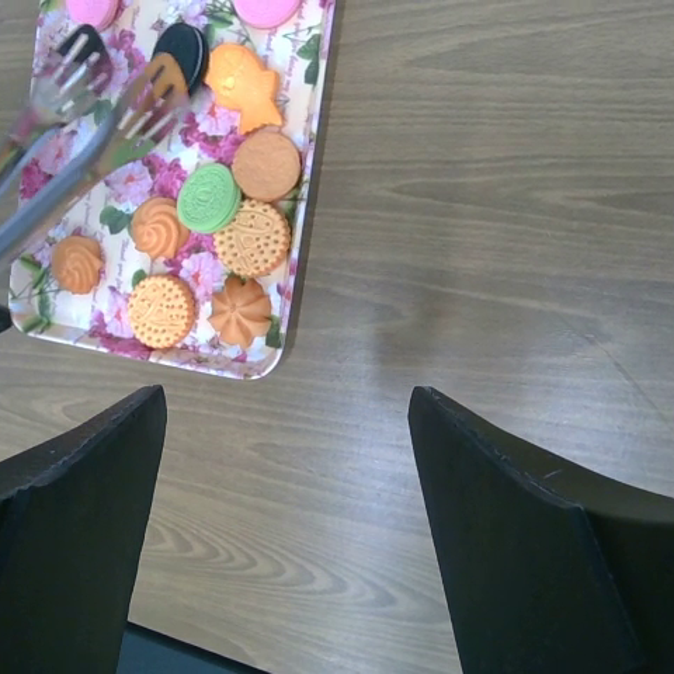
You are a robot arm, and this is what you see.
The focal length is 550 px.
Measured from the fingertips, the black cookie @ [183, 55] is 273 mm away.
